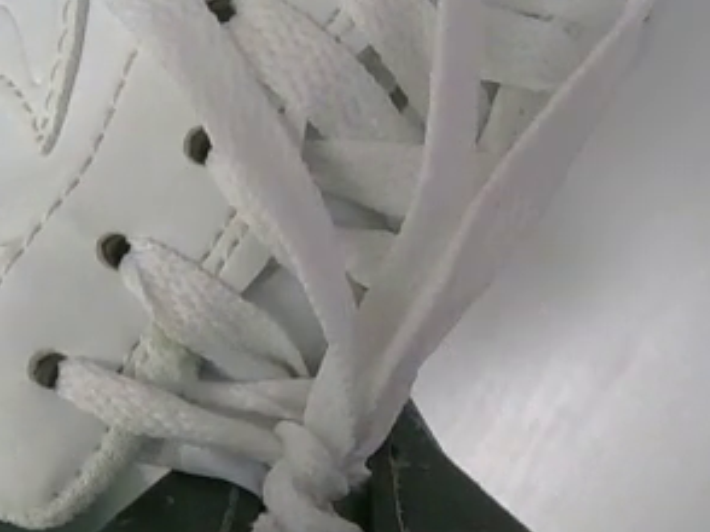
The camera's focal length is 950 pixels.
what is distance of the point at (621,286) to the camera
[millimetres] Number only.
308
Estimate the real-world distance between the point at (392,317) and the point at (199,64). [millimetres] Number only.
31
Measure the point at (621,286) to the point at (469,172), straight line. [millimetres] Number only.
232
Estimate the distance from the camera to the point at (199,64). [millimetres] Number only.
92
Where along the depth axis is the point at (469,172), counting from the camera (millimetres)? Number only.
90
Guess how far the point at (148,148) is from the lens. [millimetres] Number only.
95
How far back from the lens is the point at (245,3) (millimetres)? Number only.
96
